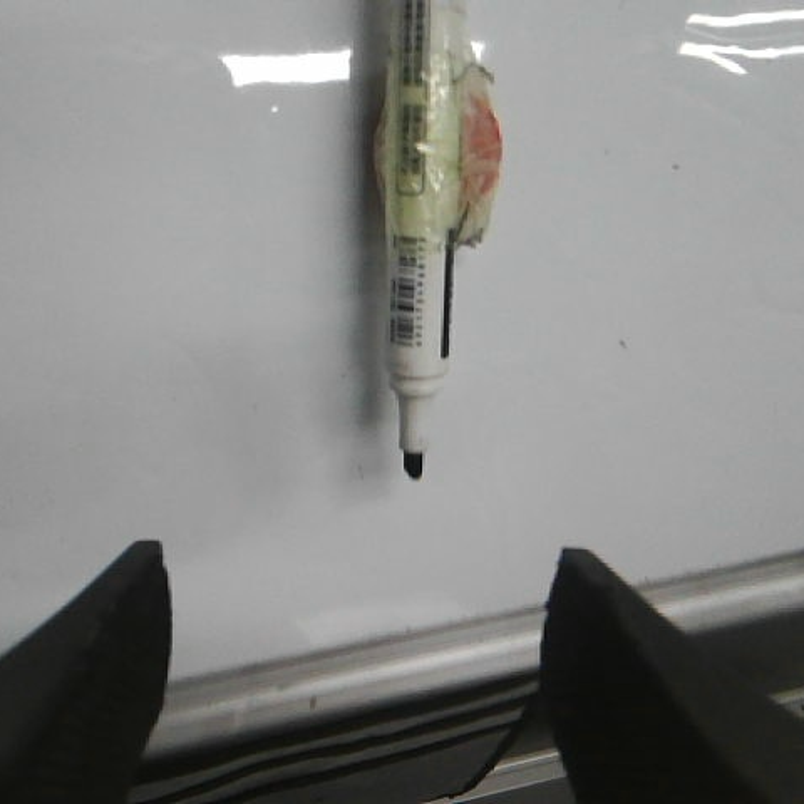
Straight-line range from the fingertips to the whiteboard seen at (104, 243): 105 millimetres.
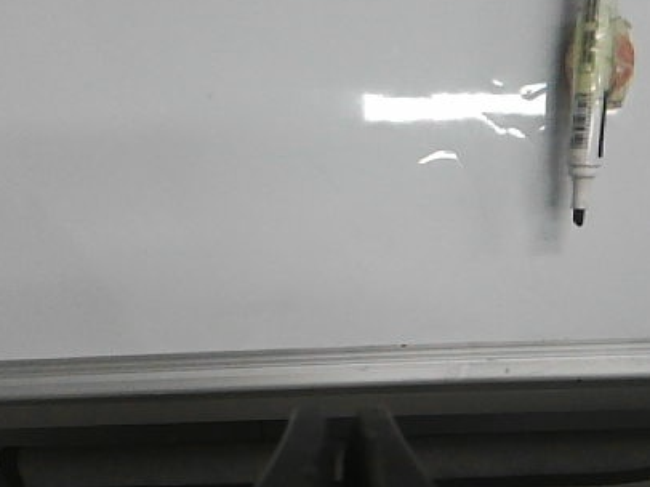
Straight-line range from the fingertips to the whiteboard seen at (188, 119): 261 millimetres.
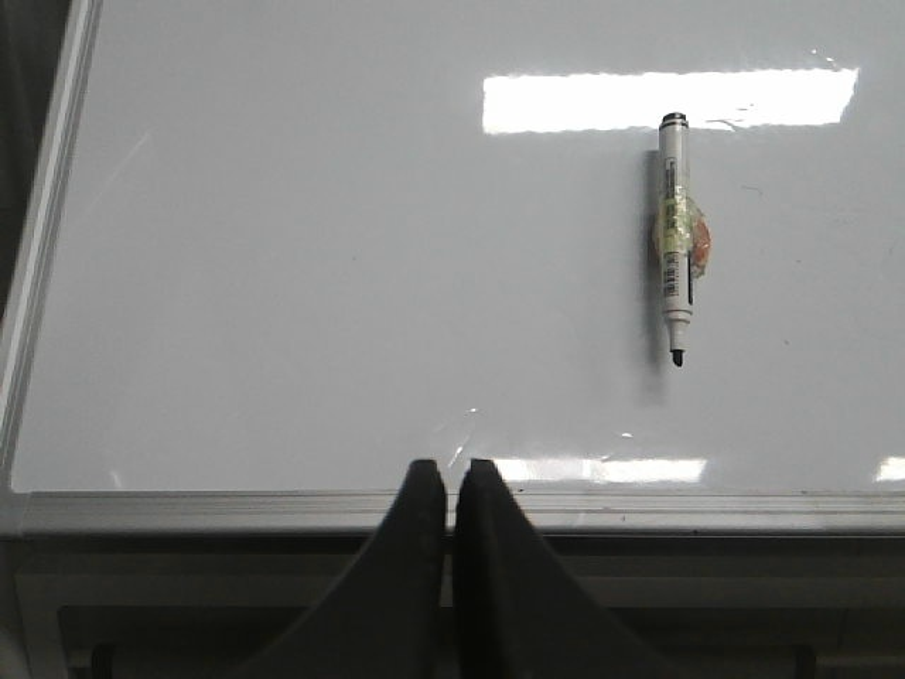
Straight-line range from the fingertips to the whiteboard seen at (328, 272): 262 millimetres.
